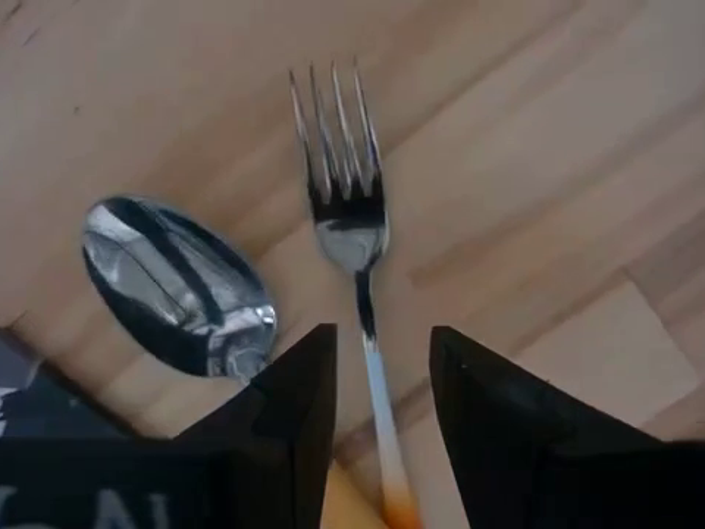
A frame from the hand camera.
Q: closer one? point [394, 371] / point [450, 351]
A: Point [450, 351].
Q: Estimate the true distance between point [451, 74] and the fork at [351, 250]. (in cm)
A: About 5.3 centimetres apart.
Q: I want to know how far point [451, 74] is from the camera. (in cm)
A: Somewhere near 12.5 centimetres.
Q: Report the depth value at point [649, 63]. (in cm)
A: Somewhere near 12.4 centimetres.
